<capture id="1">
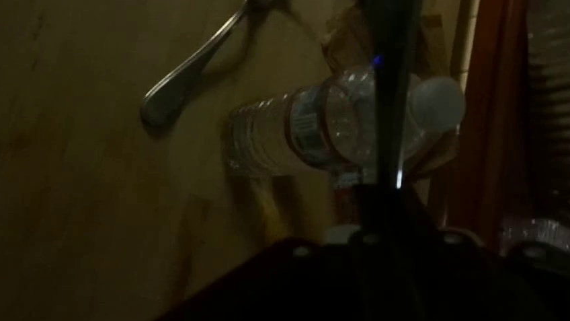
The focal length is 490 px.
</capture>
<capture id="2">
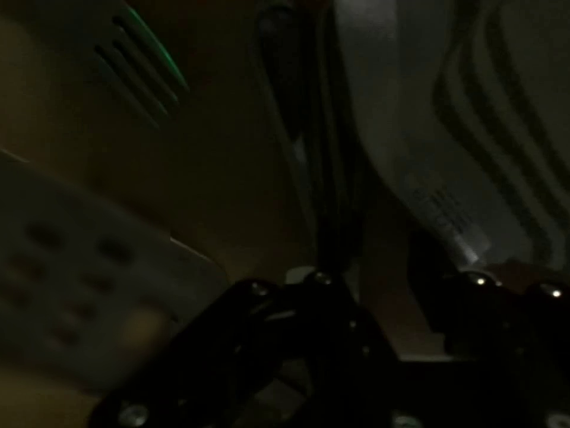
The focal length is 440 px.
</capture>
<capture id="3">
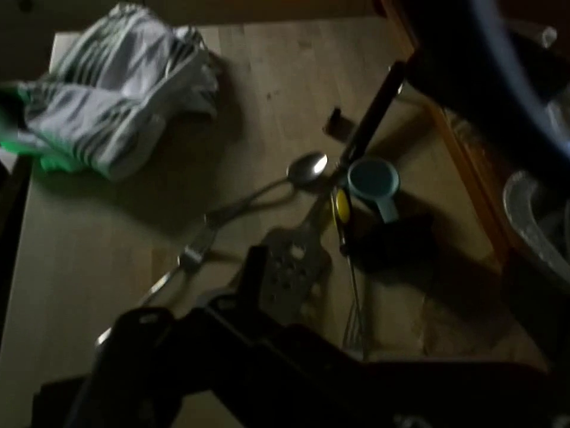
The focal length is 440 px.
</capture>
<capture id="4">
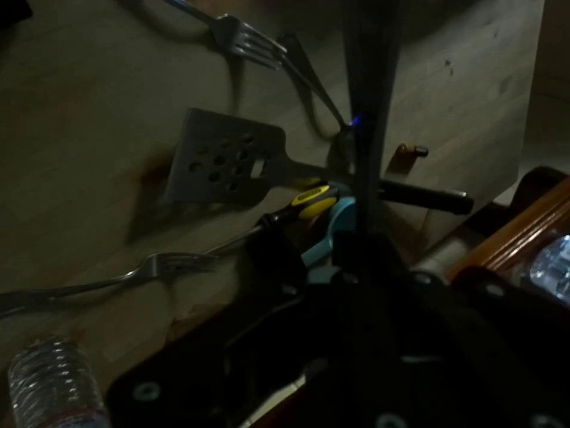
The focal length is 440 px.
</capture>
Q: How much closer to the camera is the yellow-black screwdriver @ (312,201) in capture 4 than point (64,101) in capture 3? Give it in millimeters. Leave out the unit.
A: 105
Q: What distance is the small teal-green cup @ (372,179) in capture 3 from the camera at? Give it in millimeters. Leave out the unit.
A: 592
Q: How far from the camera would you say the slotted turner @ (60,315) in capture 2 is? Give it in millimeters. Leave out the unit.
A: 196
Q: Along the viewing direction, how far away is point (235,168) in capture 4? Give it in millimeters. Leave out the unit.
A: 425
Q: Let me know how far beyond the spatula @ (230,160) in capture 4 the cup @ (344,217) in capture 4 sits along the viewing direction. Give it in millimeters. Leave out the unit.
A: 101
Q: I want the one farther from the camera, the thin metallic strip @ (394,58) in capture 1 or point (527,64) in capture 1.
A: point (527,64) in capture 1
